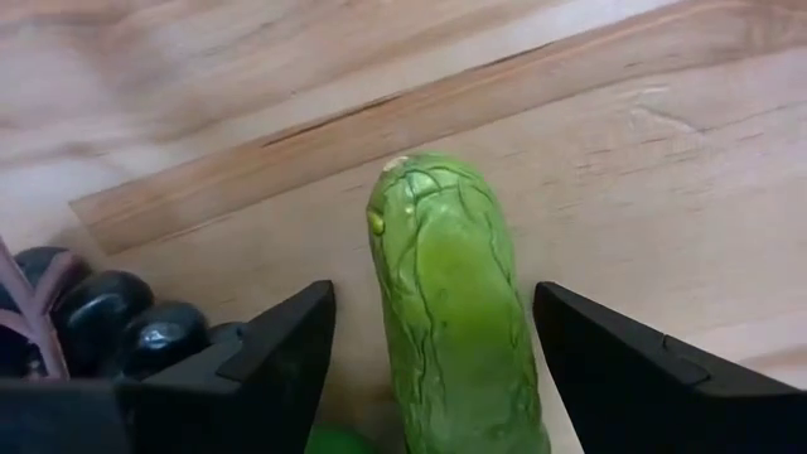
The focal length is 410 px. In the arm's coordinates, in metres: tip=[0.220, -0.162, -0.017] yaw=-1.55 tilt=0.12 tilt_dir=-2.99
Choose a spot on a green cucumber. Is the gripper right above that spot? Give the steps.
Green cucumber: pixel (449, 329)
Spot straight below the gripper: (443, 301)
Offset right in the image ~ -0.002 m
Offset up in the image ~ 0.011 m (measured parallel to the ground, though from here the point appears below the landing spot)
Image right, in the arm's axes = (cos(yaw), sin(yaw)) = (cos(-1.55), sin(-1.55)) = (0.021, -1.000)
Image up, in the arm's axes = (-sin(yaw), cos(yaw)) = (1.000, 0.021)
Move = offset right * image right + offset up * image up = -0.002 * (0.021, -1.000) + 0.011 * (1.000, 0.021) = (0.011, 0.002) m
New position = tip + move = (0.220, -0.162) + (0.011, 0.002) = (0.231, -0.160) m
Length of the move = sqrt(0.011**2 + 0.002**2) = 0.011 m
Lined up (within 0.02 m)? 0.011 < 0.02, so yes
